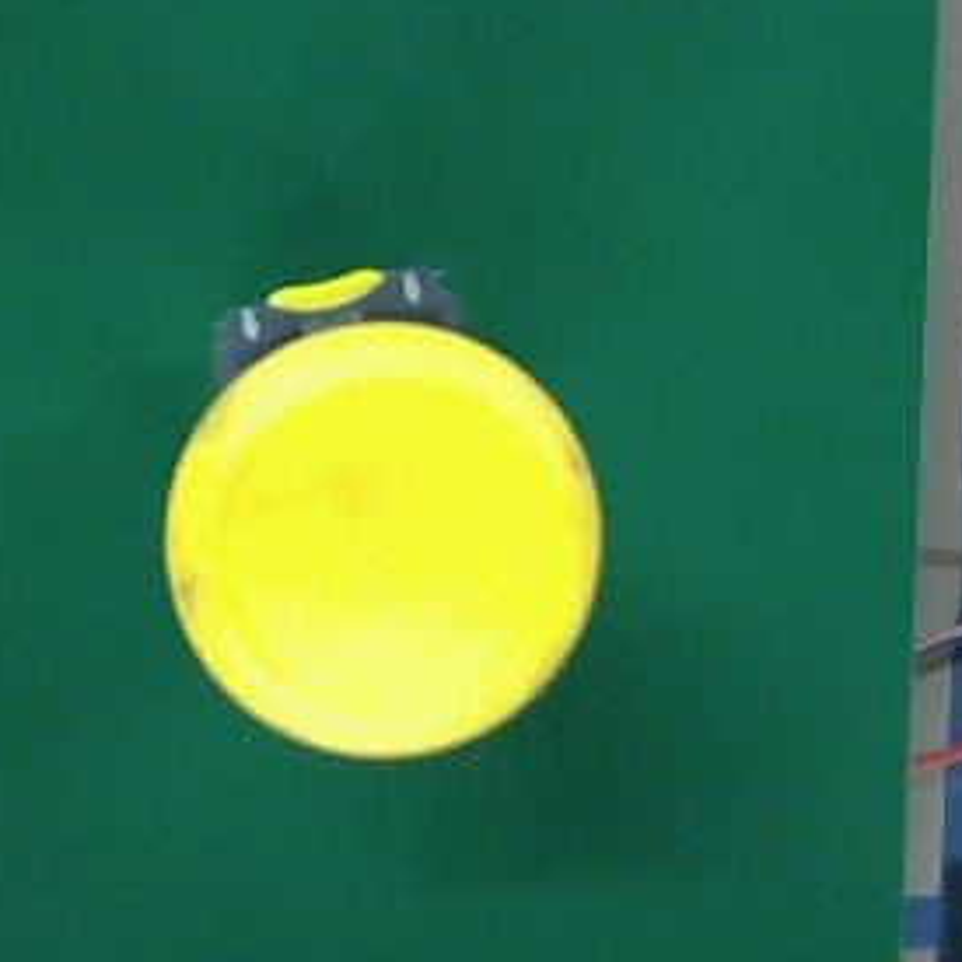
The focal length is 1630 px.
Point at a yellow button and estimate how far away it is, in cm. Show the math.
Position in the image: (386, 498)
Edge pixels: (180, 608), (589, 472)
Apparent size = √((589 - 180)² + (608 - 472)²) = 431 px
Actual size ≈ 4.2 cm
Distance = focal length × actual size / apparent size = 1630 × 4.2 / 431 = 15.9 cm
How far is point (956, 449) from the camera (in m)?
0.288
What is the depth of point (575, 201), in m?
0.212
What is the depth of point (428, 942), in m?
0.222
